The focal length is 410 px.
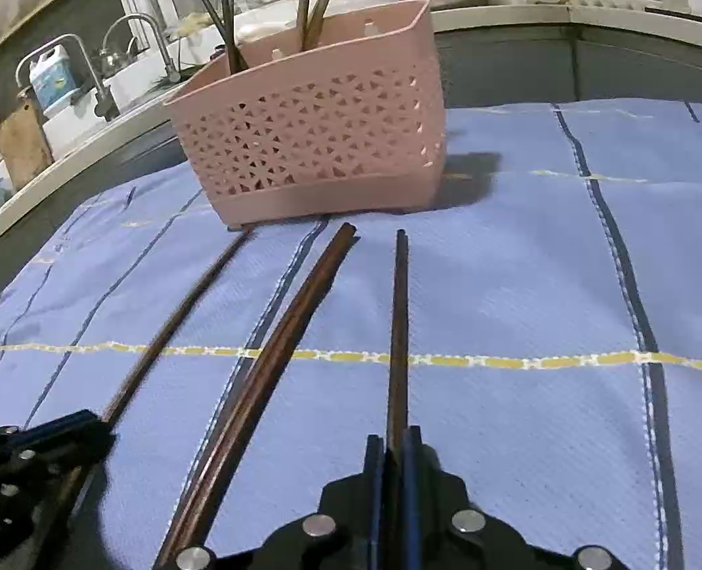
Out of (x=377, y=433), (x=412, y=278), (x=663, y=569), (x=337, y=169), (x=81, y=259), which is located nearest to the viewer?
(x=663, y=569)

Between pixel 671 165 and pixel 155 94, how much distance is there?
114.3cm

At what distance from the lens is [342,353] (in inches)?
6.32

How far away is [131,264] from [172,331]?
12.5cm

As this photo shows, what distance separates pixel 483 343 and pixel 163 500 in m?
0.14

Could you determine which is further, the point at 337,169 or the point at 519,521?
the point at 337,169

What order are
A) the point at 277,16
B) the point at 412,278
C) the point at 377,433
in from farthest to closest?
the point at 277,16, the point at 412,278, the point at 377,433

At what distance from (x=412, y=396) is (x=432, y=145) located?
140 millimetres

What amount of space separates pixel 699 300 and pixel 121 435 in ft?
0.87

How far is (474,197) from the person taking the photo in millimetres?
220

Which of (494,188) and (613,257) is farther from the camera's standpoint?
(494,188)

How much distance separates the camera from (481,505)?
99 millimetres

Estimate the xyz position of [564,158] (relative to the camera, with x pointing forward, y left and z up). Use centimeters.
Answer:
(24.3, -14.3, 9.3)

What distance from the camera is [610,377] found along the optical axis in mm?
113

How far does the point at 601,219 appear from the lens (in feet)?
0.58

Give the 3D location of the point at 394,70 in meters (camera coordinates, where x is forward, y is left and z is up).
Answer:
(0.176, -0.018, 0.105)

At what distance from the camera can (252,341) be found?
7.16 inches

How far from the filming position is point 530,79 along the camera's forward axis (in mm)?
688

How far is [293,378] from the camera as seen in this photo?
0.517 feet

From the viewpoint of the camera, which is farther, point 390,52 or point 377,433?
point 390,52

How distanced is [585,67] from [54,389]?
3.112 feet

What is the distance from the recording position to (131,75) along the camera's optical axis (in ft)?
3.17

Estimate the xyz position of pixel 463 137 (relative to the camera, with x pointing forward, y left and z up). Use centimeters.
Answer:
(30.8, -8.8, 12.3)
